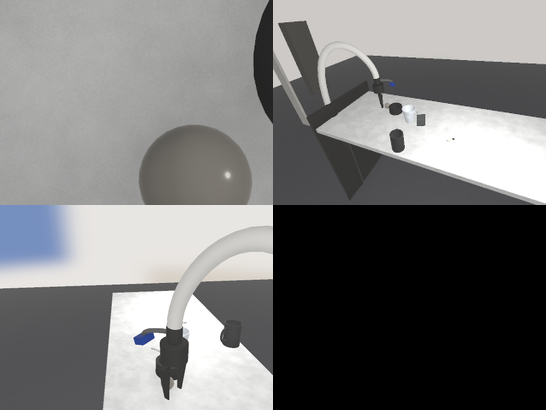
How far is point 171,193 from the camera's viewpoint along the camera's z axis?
0.439 ft

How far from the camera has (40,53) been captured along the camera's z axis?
15.8 cm

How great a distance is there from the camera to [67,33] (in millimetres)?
157

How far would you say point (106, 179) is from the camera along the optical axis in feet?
0.564

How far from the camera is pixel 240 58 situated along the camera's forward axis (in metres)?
0.166
